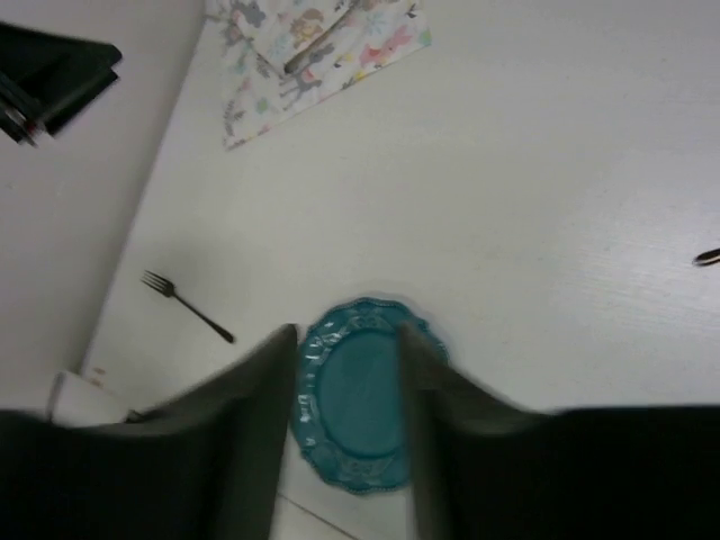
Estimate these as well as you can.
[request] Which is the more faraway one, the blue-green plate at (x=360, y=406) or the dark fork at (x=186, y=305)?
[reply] The dark fork.
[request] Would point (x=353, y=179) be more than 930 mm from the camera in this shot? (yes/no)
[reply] No.
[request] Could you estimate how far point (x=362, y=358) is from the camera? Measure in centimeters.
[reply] ~50.2 cm.
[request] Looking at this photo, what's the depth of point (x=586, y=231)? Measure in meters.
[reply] ~0.429 m.
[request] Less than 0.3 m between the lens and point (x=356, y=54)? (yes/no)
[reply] No.
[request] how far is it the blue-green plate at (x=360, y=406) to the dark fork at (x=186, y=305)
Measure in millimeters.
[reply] ~327 mm.
